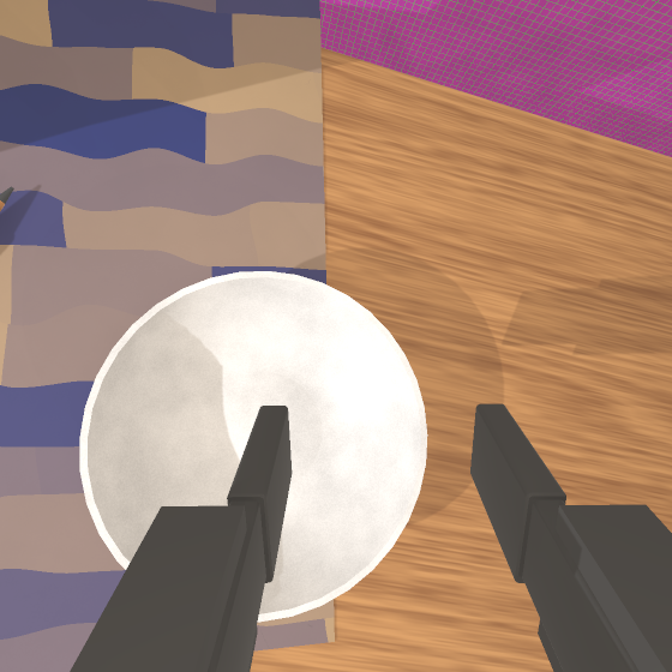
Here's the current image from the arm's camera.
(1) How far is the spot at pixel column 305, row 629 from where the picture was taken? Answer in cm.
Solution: 23.5
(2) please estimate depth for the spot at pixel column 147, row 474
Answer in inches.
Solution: 8.5
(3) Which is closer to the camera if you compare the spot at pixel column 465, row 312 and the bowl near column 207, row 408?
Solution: bowl near column 207, row 408
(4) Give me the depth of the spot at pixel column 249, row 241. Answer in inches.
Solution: 10.2
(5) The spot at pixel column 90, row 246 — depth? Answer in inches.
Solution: 9.6
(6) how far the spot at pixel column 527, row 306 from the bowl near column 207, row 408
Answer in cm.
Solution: 19.7
